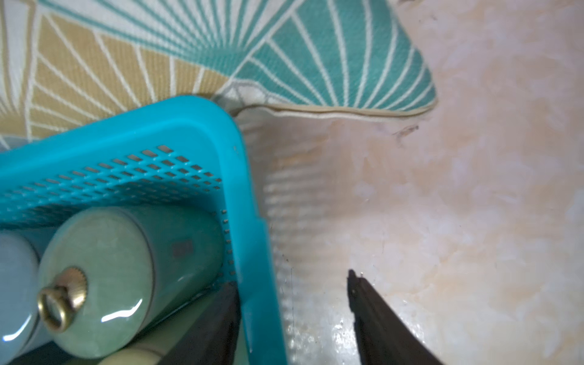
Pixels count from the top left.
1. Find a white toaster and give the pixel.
I don't see a white toaster.
